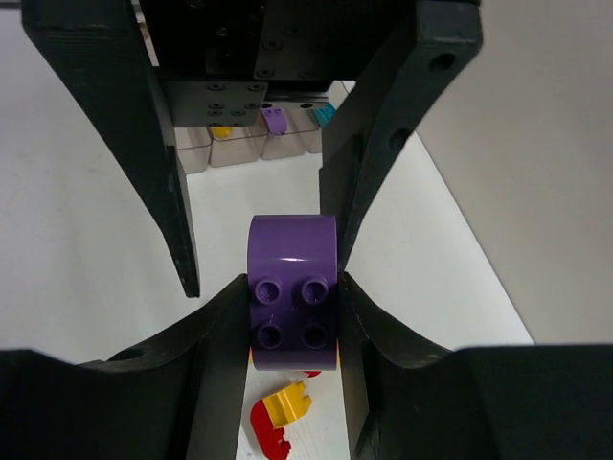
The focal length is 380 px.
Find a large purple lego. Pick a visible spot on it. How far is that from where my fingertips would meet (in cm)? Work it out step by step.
Where the fingertips would meet: pixel (295, 281), depth ≈ 14.9 cm
Large purple lego: pixel (293, 287), depth ≈ 13.5 cm
Forward = object depth − fingertip depth = 13.5 − 14.9 = -1.4 cm
Right of the fingertips ≈ 0.0 cm
Down from the fingertips ≈ 0.0 cm
Total distance = √(forward² + right² + down²) = √((-1.4)² + 0.0² + 0.0²) = 1.4 cm
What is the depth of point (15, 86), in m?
0.485
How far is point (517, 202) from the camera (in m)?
0.559
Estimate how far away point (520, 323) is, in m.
0.589
